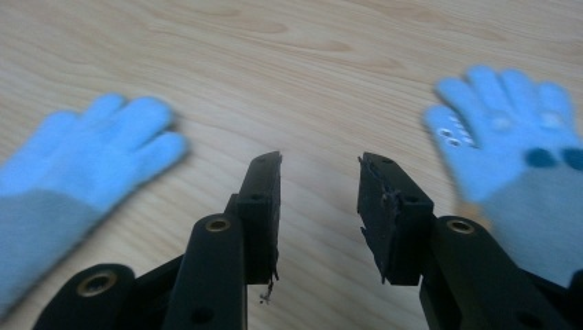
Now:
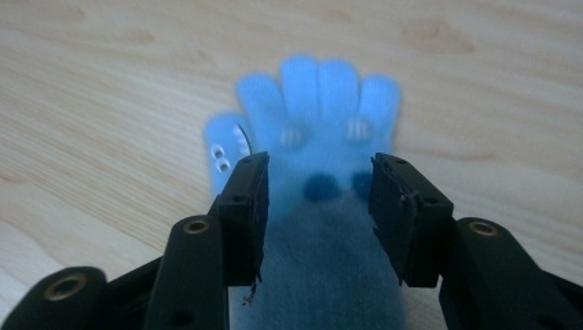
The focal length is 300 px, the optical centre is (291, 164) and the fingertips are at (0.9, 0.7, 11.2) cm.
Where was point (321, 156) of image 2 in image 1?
[528, 137]
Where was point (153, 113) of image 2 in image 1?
[370, 104]
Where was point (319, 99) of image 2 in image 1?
[510, 97]
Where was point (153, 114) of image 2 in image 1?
[371, 105]
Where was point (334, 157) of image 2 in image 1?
[542, 138]
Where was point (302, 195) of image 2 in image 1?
[526, 163]
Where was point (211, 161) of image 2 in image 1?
[438, 140]
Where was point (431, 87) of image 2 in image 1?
out of view
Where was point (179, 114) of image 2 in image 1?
[392, 105]
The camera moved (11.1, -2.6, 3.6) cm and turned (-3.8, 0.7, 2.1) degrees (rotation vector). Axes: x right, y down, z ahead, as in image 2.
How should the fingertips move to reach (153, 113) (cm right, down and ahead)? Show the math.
Same point in image 1: (370, 104)
Lens distortion: small
Corrected for the turn = (370, 104) rotated by (3.8, -0.7, -2.1) degrees = (365, 80)
Disparity in x = 365 - 153 = 212 px
Pixels from centre = 365 - 291 = 74 px
Depth = (focal length * move right - pixels from centre * move ahead) / disparity = (300 * 11.1 - 74 * 3.6) / 212 = (3330 - 266.4) / 212 = 3063.6 / 212 = 14.5 cm
Right of the camera = (x - centre x) * depth / focal length = (153 - 291) * 14.5 / 300 = -6.7 cm
Down from the camera = (y - centre y) * depth / focal length = (113 - 164) * 14.5 / 300 = -2.5 cm
From the fingertips = (right, down, depth) - fingertips = (-6.7, -2.5, 14.5) - (0.9, 0.7, 11.2) = (-7.6, -3.2, 3.3) cm
Between the fingers? no
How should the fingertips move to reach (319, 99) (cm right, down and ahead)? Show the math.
Same point in image 1: (510, 97)
Lens distortion: small
Corrected for the turn = (510, 97) rotated by (3.8, -0.7, -2.1) degrees = (505, 68)
Disparity in x = 505 - 319 = 186 px
Pixels from centre = 505 - 291 = 214 px
Depth = (focal length * move right - pixels from centre * move ahead) / disparity = (300 * 11.1 - 214 * 3.6) / 186 = (3330 - 770.4) / 186 = 2559.6 / 186 = 13.8 cm
Right of the camera = (x - centre x) * depth / focal length = (319 - 291) * 13.8 / 300 = 1.3 cm
Down from the camera = (y - centre y) * depth / focal length = (99 - 164) * 13.8 / 300 = -3.0 cm
From the fingertips = (right, down, depth) - fingertips = (1.3, -3.0, 13.8) - (0.9, 0.7, 11.2) = (0.4, -3.7, 2.6) cm
Between the fingers? no
